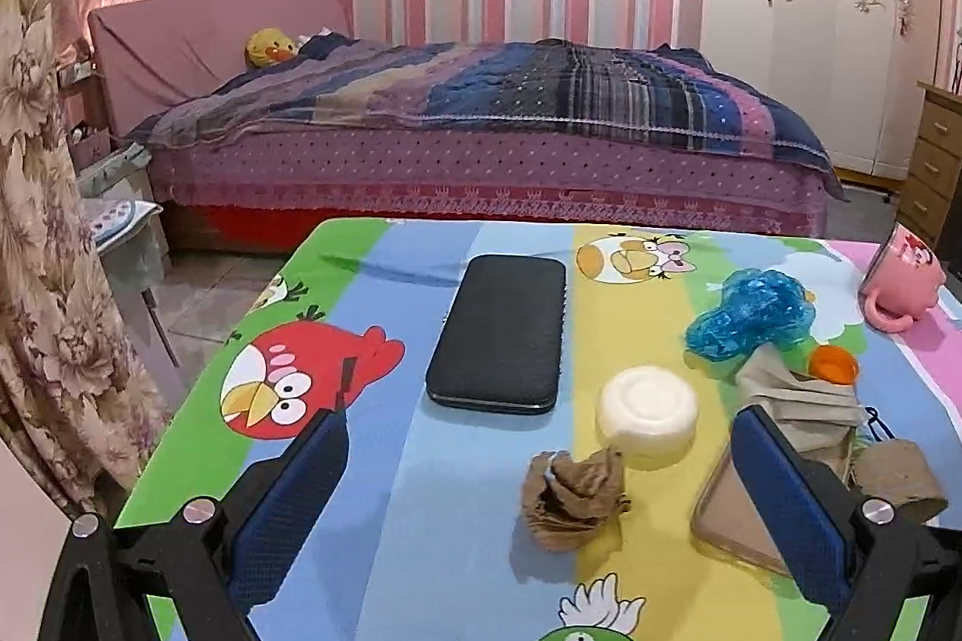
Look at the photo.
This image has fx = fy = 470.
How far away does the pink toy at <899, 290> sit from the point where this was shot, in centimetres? 32.8 centimetres from the camera.
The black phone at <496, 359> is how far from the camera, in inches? That's 11.5 inches.
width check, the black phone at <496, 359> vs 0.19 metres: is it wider Nope
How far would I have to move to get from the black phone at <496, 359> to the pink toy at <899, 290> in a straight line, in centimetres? ~35.1 centimetres
